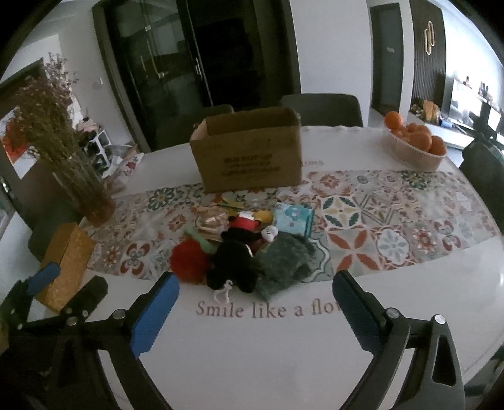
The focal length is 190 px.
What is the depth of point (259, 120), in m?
0.46
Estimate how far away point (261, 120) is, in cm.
45.8
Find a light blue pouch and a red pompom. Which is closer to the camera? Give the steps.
Light blue pouch: at (293, 219), depth ≈ 33.0 cm
Red pompom: at (188, 260), depth ≈ 29.6 cm
Compare the depths: 29.6 < 33.0
Closer: red pompom
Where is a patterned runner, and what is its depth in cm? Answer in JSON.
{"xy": [378, 221], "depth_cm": 34.3}
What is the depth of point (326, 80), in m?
1.12
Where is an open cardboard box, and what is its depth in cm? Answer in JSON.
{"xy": [249, 151], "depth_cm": 37.9}
